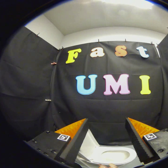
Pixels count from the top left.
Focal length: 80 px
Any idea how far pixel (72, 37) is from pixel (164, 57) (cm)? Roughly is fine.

244 cm or so.

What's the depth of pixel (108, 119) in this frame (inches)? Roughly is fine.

Its depth is about 35 in.

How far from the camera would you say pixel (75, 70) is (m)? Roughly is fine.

1.28 m from the camera.

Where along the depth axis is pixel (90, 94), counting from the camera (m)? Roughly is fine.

It's about 1.05 m away.

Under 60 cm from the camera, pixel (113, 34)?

no

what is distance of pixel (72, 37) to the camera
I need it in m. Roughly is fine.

Roughly 1.96 m from the viewpoint.

